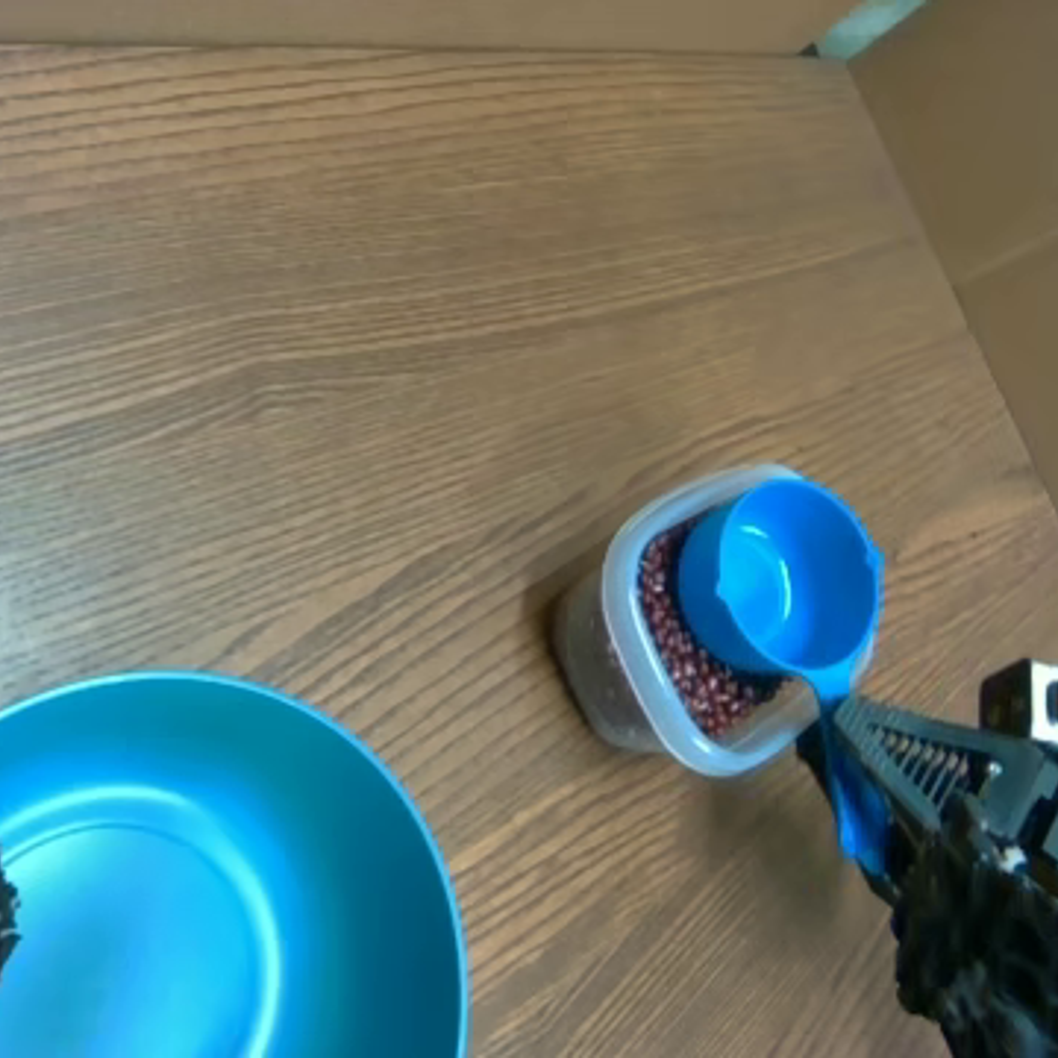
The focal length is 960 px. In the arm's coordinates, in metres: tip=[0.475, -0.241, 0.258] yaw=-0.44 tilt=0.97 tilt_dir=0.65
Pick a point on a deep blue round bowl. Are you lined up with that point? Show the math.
Deep blue round bowl: pixel (221, 856)
Going straight down, the gripper lands at: (3, 885)
Gap right in the picture ~ 0.055 m
Gap up in the picture ~ 0.009 m
Picture right, in the arm's axes = (cos(yaw), sin(yaw)) = (cos(-0.44), sin(-0.44)) = (0.905, -0.426)
Picture up, in the arm's axes = (-sin(yaw), cos(yaw)) = (0.426, 0.905)
Move = gap right * picture right + gap up * picture up = 0.055 * (0.905, -0.426) + 0.009 * (0.426, 0.905) = (0.054, -0.015) m
Goal = tip + move = (0.475, -0.241) + (0.054, -0.015) = (0.529, -0.256) m
Distance to move = sqrt(0.054**2 + (-0.015)**2) = 0.056 m
Lined up (within 0.02 m)? 0.056 >= 0.02, so no
